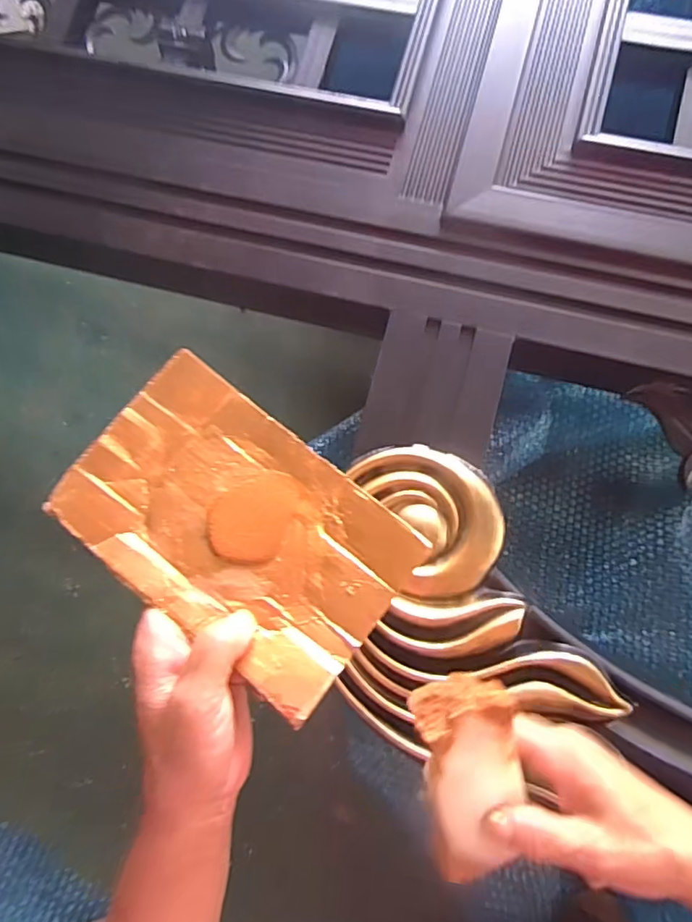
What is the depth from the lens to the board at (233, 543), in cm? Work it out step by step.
Edge pixels: (106, 426), (364, 640)
Actual size across the line of sight ≈ 17.3 cm
Size in the image = √((364 - 106)² + (640 - 426)²) = 335 px
Focal length ≈ 540 px
Depth = focal length · actual size / size in the image = 540 · 17.3 / 335 = 27.9 cm
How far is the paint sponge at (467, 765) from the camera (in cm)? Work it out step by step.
Edge pixels: (452, 674), (487, 875)
Actual size across the line of sight ≈ 10.5 cm
Size in the image = √((487 - 452)² + (875 - 674)²) = 204 px
Depth = focal length · actual size / size in the image = 540 · 10.5 / 204 = 27.8 cm
